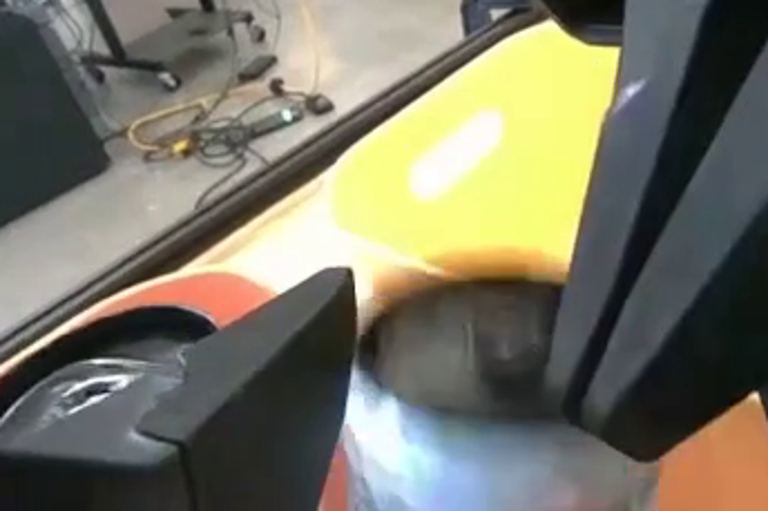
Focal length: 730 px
sideways and vertical correction to aim the gripper at the silver can at (481, 431)?
Answer: 0.4 inches left, 0.5 inches down
